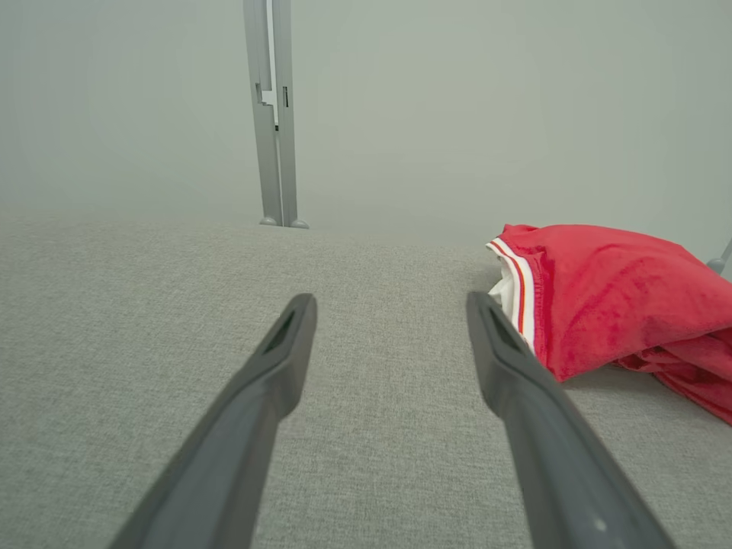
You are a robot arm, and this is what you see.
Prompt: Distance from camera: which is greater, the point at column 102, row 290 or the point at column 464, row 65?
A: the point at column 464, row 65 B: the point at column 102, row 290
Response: A

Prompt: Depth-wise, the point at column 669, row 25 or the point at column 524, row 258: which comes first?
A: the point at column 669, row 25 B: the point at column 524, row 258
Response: B

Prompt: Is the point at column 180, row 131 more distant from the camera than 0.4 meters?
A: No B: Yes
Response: B

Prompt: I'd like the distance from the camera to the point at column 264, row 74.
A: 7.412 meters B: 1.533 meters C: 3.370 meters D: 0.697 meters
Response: D

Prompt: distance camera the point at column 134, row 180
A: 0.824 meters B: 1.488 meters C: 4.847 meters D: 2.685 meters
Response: A

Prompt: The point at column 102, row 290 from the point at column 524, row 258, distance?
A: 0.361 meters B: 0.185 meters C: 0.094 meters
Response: A

